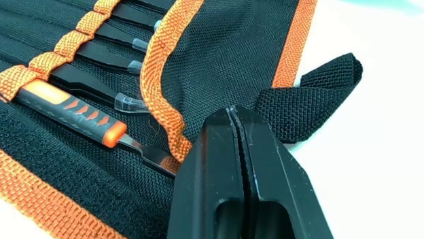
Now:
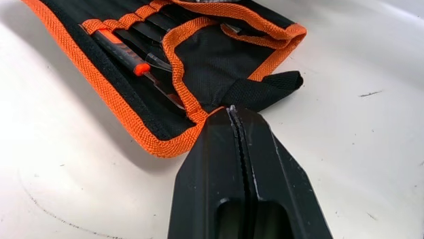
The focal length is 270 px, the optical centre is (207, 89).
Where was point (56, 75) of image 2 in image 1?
out of view
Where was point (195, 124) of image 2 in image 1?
hidden
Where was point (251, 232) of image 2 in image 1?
on the gripper
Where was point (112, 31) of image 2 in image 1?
[48, 77]
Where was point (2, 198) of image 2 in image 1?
out of view
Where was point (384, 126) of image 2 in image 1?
out of view
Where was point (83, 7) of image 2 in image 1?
out of view
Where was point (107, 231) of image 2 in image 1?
out of view
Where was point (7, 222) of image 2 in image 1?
out of view
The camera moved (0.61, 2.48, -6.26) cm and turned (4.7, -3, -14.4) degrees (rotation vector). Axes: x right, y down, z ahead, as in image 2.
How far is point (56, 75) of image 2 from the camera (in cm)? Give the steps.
In image 1: out of view, so can't triangulate
Depth ~ 14.9 cm
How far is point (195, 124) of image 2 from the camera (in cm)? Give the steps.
In image 1: hidden, so can't triangulate
Depth ~ 13.8 cm
